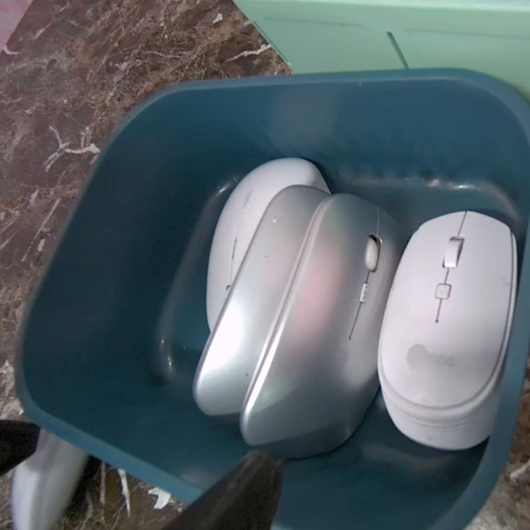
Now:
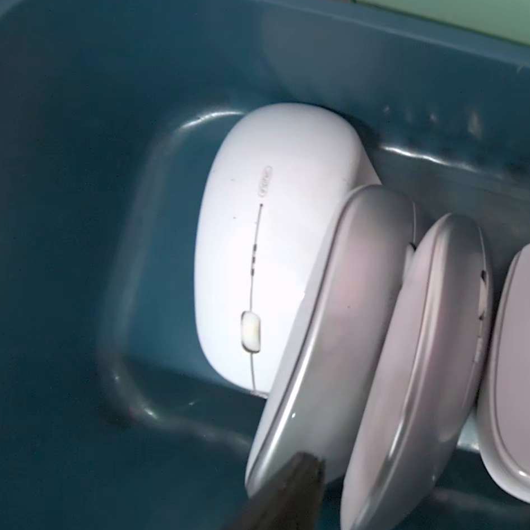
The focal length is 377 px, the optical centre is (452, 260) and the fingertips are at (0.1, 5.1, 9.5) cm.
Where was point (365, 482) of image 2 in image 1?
[257, 377]
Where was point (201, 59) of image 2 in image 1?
[227, 138]
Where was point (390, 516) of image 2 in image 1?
[279, 414]
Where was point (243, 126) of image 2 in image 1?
[248, 175]
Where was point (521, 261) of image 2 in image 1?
[418, 233]
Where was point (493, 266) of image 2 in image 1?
[400, 240]
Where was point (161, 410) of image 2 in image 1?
[183, 375]
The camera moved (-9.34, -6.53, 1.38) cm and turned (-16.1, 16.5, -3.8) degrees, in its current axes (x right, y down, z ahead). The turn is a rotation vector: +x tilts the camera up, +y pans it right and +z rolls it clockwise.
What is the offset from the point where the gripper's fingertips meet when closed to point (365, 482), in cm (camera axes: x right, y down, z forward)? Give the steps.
Match in image 1: (257, 377)
Lens distortion: small
Corrected for the turn = (257, 377) rotated by (16.1, -16.5, 3.8) degrees = (99, 261)
Disparity in x = 99 − 365 = -266 px
Pixels from centre = 99 − 452 = -353 px
Depth = (focal length × move right − pixels from centre × move ahead) ÷ disparity = (377 × (-9.34) − (-353) × 1.38) ÷ (-266) = (-3521.18 − (-487.14)) ÷ (-266) = -3034.04 ÷ (-266) = 11.4 cm
Right of the camera ≈ -2.6 cm
Down from the camera ≈ 6.3 cm
From the fingertips = (right, down, depth) − fingertips = (-2.6, 6.3, 11.4) − (0.1, 5.1, 9.5) = (-2.7, 1.2, 1.9) cm
Would the fingertips close on that exact spot? no
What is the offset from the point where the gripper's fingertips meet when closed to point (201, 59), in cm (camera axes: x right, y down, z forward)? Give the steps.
Match in image 1: (227, 138)
Lens distortion: small
Corrected for the turn = (227, 138) rotated by (16.1, -16.5, 3.8) degrees = (-8, -86)
Disparity in x = -8 − 201 = -209 px
Pixels from centre = -8 − 452 = -460 px
Depth = (focal length × move right − pixels from centre × move ahead) ÷ disparity = (377 × (-9.34) − (-460) × 1.38) ÷ (-209) = (-3521.18 − (-634.8)) ÷ (-209) = -2886.38 ÷ (-209) = 13.8 cm
Right of the camera ≈ -9.2 cm
Down from the camera ≈ -6.9 cm
From the fingertips = (right, down, depth) − fingertips = (-9.2, -6.9, 13.8) − (0.1, 5.1, 9.5) = (-9.3, -12.0, 4.3) cm
Would the fingertips close on that exact spot? no
